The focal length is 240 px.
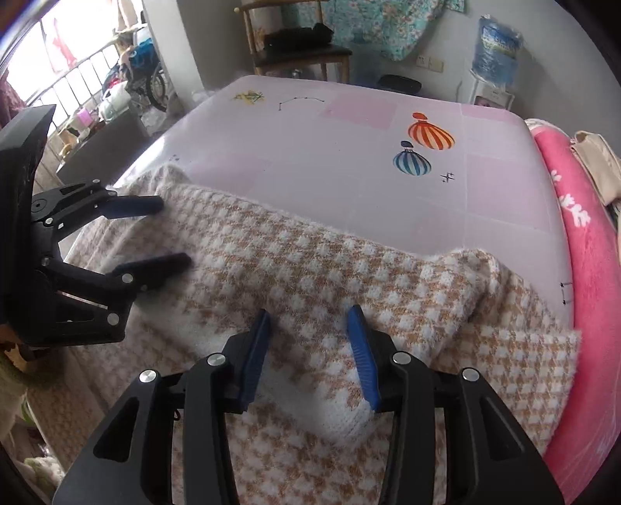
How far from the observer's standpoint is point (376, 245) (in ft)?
0.437

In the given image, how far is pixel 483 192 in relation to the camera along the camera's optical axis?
18.1 centimetres

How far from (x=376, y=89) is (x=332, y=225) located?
1.015ft

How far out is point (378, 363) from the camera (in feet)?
0.248

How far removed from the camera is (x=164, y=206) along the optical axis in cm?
17.0

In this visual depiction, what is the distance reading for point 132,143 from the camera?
0.916 metres

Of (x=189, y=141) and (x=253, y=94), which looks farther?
(x=253, y=94)

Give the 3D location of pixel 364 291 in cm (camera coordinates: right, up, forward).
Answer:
(2.9, -1.8, 12.0)

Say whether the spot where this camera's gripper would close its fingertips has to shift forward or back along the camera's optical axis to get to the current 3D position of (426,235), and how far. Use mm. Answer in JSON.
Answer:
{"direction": "forward", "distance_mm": 37}

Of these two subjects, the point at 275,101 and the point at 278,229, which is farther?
the point at 275,101

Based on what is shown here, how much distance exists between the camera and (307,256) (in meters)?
0.131

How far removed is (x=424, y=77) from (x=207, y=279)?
1.612 meters

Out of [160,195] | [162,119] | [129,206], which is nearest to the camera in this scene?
[129,206]

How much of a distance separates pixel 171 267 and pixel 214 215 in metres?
0.046

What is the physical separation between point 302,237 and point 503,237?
0.547ft

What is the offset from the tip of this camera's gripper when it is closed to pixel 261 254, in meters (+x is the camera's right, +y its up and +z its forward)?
(-0.028, 0.038, 0.005)

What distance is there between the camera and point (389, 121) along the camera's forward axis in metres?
0.264

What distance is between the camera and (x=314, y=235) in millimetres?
139

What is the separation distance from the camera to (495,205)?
0.170 metres

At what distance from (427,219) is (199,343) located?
0.607ft

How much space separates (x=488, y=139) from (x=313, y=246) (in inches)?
11.08

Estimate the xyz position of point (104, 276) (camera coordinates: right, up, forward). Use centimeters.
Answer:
(-11.6, -1.1, 9.9)

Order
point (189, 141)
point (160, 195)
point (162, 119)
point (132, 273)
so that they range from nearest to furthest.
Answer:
point (132, 273) < point (160, 195) < point (189, 141) < point (162, 119)

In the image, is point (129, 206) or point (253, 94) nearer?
point (129, 206)

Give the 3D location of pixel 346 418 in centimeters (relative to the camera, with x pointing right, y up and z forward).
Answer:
(1.8, -7.3, 8.9)

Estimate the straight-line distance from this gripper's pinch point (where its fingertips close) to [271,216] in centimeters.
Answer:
7.0

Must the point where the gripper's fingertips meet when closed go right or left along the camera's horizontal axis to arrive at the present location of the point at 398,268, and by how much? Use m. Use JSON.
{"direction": "right", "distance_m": 0.048}
